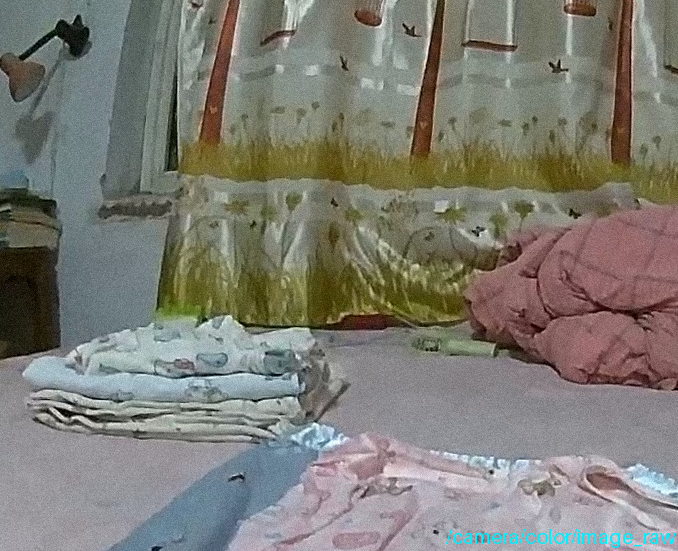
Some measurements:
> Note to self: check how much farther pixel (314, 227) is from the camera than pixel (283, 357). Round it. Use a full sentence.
Pixel (314, 227) sits deeper in the scene than pixel (283, 357), by 73 centimetres.
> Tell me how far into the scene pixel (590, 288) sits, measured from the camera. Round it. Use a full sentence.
Relative to the camera, pixel (590, 288) sits at a depth of 95 centimetres.
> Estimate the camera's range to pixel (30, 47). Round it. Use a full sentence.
Relative to the camera, pixel (30, 47) sits at a depth of 163 centimetres.
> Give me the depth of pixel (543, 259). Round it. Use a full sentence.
From the look of it, pixel (543, 259) is 100 centimetres from the camera.
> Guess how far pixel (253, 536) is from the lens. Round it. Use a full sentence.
Measured from the camera, pixel (253, 536) is 37 centimetres away.
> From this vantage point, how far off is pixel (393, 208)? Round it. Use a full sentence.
Pixel (393, 208) sits 139 centimetres from the camera.
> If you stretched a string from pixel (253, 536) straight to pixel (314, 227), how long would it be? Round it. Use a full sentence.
A string stretched from pixel (253, 536) to pixel (314, 227) would measure 103 centimetres.
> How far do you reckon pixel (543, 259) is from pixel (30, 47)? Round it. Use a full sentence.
The vector from pixel (543, 259) to pixel (30, 47) has a length of 159 centimetres.
